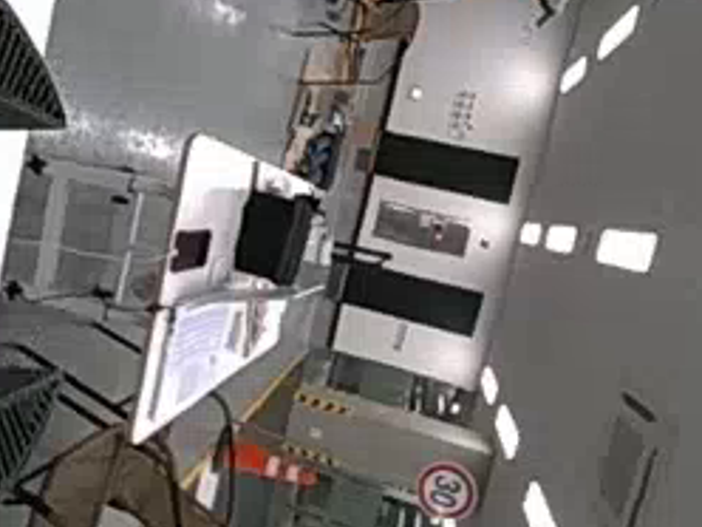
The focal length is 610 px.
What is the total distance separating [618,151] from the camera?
5785mm

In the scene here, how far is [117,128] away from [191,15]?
30.48 inches

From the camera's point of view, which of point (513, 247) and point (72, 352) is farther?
point (513, 247)

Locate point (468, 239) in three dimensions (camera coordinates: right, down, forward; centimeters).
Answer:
(166.6, -35.8, 924.3)

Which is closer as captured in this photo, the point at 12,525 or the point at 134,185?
the point at 134,185

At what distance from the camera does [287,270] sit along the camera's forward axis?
148.2 centimetres

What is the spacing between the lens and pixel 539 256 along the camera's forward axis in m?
7.948

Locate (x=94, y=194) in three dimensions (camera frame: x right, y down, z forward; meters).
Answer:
(-0.934, -0.253, 2.125)

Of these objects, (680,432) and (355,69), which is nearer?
(680,432)

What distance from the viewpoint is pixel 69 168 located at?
1.212 meters

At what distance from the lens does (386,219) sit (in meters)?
9.269

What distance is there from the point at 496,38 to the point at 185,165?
8.824 meters

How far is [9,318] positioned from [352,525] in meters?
9.005

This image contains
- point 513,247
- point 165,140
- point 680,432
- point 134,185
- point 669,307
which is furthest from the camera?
point 513,247

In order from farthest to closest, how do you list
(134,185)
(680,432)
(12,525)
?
(680,432), (12,525), (134,185)

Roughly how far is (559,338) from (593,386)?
1214 millimetres

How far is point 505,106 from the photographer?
9.073 m

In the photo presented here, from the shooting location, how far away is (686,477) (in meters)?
3.396

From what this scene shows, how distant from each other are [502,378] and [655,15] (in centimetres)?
456.7

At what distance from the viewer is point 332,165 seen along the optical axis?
573.5 cm

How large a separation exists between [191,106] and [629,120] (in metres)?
4.339

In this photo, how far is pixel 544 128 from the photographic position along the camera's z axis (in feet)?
29.817

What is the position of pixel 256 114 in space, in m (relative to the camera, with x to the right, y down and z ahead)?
(-0.595, -0.922, 3.732)
